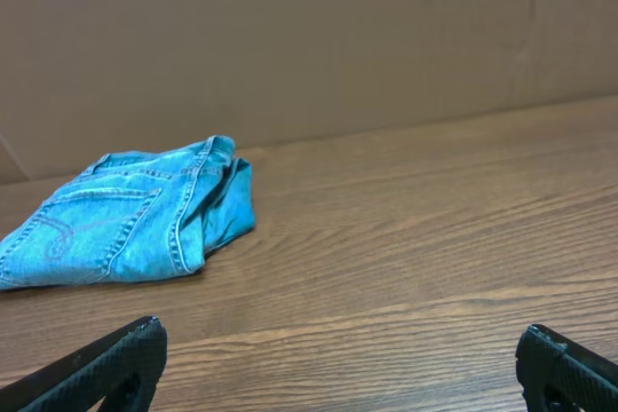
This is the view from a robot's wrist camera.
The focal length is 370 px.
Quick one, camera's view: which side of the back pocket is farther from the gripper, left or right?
Left
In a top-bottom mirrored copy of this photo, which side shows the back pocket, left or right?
Left
